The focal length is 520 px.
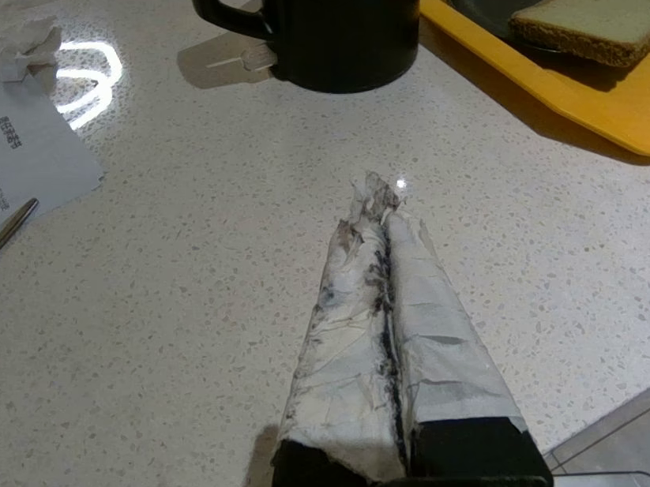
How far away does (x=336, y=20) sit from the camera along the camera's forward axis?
1.331ft

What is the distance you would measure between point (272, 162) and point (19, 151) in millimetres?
223

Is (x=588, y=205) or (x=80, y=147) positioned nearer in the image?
(x=588, y=205)

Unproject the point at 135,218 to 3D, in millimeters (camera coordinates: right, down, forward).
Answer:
(-141, -19, 387)

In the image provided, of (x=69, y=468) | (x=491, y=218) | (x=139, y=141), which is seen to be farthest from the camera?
(x=139, y=141)

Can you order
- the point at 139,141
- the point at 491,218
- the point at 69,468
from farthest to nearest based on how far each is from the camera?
the point at 139,141 > the point at 491,218 > the point at 69,468

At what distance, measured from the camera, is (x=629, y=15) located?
436 millimetres

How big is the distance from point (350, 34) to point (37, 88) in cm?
30.8

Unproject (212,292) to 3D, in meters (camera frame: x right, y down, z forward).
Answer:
(-0.074, 0.032, 0.340)

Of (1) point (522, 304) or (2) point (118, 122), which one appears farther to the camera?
(2) point (118, 122)

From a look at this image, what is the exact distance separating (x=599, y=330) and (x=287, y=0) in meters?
0.32

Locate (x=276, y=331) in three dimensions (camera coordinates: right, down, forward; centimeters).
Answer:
(-3.0, 5.4, 31.8)

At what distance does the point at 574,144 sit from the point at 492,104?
0.245 ft

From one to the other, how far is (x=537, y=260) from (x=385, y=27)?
22.2 centimetres

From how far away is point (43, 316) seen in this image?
0.34 m

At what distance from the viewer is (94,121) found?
46.2 cm

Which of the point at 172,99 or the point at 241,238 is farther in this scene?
the point at 172,99

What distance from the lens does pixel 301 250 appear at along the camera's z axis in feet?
1.16

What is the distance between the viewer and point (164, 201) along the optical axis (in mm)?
394

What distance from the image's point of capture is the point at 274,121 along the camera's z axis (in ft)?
1.45

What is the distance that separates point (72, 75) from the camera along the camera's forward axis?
1.667 ft

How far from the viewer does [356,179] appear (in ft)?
1.28

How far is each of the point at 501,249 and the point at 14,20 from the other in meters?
0.56
